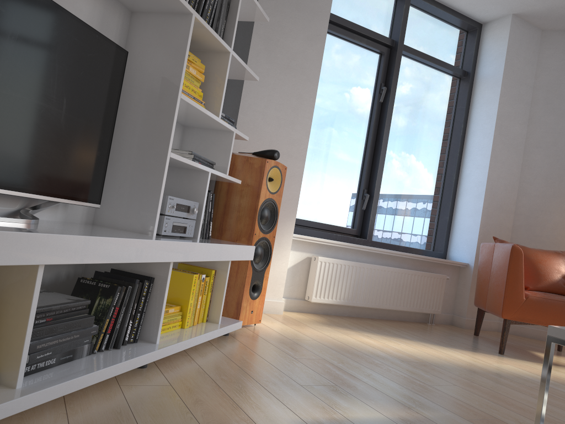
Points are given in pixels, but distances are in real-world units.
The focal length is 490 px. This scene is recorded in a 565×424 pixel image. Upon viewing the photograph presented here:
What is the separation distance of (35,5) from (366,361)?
2.15m

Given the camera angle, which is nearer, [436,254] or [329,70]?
[329,70]

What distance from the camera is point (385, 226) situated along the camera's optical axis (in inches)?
182

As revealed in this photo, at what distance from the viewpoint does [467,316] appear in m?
4.53

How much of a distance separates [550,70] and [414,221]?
199 cm

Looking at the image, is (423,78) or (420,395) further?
(423,78)

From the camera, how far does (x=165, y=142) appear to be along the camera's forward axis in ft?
6.61

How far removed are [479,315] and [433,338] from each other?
0.73 m

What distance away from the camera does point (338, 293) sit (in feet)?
12.8

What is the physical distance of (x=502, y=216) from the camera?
4.70 meters

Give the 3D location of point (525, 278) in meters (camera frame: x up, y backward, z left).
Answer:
(-0.51, -3.77, -1.88)

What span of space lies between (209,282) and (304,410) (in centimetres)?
97

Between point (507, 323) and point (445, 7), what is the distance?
3.01 metres

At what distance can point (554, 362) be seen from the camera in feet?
11.5

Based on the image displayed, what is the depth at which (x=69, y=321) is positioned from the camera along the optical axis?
5.05 feet

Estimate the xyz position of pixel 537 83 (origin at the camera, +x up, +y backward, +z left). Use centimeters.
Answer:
(126, -481, -250)

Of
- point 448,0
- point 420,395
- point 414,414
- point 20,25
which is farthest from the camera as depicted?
point 448,0

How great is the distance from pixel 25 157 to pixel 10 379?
0.67m

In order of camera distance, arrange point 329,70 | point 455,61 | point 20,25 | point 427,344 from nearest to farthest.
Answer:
point 20,25, point 427,344, point 329,70, point 455,61

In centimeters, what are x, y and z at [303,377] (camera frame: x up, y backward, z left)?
(-71, -211, -9)

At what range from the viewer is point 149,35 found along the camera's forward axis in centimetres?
208

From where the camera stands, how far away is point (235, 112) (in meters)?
3.35
